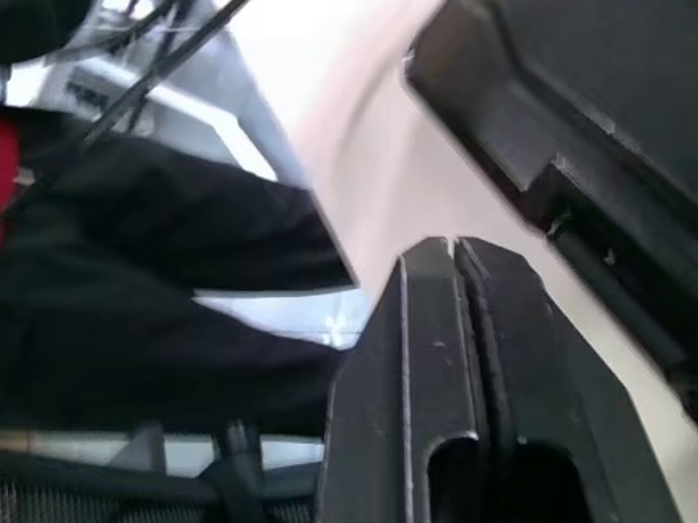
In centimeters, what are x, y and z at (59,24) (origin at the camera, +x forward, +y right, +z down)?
(20.7, -9.8, -8.0)

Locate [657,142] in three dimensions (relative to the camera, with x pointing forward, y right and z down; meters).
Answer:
(0.118, 0.059, -0.023)

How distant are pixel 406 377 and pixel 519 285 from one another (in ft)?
0.066

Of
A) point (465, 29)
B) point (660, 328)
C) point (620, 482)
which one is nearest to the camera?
point (620, 482)

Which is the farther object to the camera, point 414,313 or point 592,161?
point 592,161

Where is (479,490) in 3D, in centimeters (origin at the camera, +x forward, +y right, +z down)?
(6.1, 1.3, 2.2)

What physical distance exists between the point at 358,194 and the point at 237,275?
629 millimetres

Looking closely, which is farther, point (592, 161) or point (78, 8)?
point (78, 8)

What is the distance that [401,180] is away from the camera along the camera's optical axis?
8.44 inches

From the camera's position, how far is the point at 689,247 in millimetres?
107

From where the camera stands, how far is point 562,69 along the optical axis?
142 millimetres

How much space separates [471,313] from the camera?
0.237 ft

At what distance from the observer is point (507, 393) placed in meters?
0.061

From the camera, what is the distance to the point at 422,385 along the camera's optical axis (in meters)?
0.062

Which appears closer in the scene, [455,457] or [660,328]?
[455,457]

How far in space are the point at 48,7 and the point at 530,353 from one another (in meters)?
0.200

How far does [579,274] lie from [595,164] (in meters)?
0.023

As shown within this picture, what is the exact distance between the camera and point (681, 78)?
0.117 meters

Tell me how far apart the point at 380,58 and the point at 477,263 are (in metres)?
0.177

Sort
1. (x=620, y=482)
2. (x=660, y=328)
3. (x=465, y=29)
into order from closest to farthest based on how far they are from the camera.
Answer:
(x=620, y=482)
(x=660, y=328)
(x=465, y=29)

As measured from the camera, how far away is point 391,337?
68 mm

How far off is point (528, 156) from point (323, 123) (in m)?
0.130

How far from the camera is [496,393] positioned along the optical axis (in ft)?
0.204
